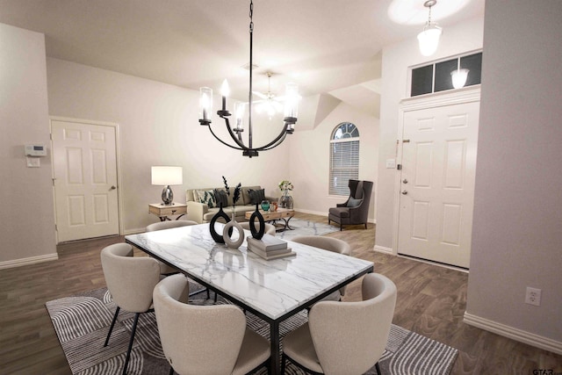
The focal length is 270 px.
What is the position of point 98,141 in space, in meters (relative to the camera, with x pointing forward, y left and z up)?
(4.55, 3.04, 0.76)

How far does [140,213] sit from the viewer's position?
5.05 metres

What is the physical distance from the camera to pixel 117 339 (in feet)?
6.36

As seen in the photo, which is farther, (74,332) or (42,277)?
(42,277)

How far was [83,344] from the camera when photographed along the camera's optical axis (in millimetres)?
1884

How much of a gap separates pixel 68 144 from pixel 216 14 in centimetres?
322

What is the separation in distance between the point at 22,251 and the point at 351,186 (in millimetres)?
5661

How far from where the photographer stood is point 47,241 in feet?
11.6

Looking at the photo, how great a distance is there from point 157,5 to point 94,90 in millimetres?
2500

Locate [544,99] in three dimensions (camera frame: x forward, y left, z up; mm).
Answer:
(1810, -1755, 584)

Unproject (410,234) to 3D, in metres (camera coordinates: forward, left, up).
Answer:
(3.70, -1.76, -0.64)

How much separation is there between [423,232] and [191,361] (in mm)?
3371

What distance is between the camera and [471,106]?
312cm

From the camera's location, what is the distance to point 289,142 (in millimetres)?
7875

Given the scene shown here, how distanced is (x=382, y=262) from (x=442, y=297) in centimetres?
97

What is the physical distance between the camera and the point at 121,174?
479 centimetres

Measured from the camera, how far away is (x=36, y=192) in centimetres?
345

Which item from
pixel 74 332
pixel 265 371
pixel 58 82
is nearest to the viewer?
pixel 265 371

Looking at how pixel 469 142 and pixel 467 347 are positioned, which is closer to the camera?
pixel 467 347

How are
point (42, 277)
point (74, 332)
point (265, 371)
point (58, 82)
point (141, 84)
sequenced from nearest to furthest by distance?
point (265, 371), point (74, 332), point (42, 277), point (58, 82), point (141, 84)

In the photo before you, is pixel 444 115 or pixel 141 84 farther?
pixel 141 84

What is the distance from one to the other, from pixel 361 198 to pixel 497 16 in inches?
167

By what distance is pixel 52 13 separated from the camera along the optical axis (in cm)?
290
